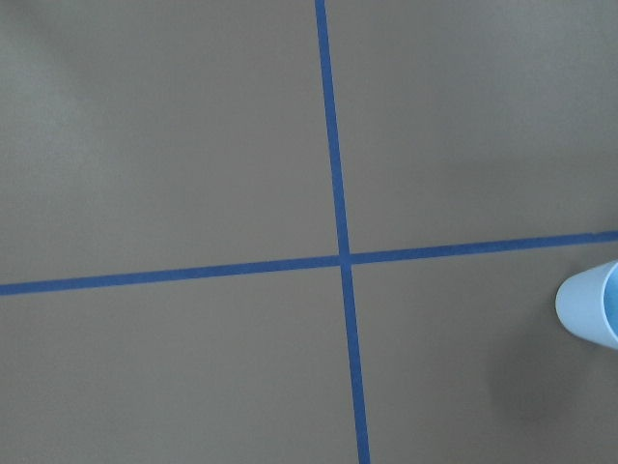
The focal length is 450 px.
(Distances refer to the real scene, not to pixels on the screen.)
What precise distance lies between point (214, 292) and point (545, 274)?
31.0cm

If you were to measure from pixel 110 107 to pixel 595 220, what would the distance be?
48.2cm

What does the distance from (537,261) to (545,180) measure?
0.08 m

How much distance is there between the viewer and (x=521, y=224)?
1.400ft

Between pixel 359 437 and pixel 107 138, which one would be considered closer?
pixel 359 437

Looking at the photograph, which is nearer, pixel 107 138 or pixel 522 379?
pixel 522 379

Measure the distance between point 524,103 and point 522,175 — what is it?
0.240 ft

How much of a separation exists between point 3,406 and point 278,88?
389 mm

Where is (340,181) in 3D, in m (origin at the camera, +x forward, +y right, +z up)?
(0.431, 0.030, 0.051)

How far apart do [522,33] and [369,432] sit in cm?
41.8

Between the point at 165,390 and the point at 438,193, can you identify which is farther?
the point at 438,193

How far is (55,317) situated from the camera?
412 millimetres

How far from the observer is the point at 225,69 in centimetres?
44.6

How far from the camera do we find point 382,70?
447 millimetres

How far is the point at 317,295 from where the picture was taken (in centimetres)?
41.6

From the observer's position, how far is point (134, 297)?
0.41 m

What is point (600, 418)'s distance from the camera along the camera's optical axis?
40.3 centimetres

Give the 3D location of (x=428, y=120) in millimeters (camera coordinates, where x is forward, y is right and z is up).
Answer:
(440, 117, 111)

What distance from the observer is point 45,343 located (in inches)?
16.11

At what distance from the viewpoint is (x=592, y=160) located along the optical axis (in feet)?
1.43

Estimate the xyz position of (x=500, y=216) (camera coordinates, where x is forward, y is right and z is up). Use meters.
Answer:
(0.428, 0.183, 0.017)
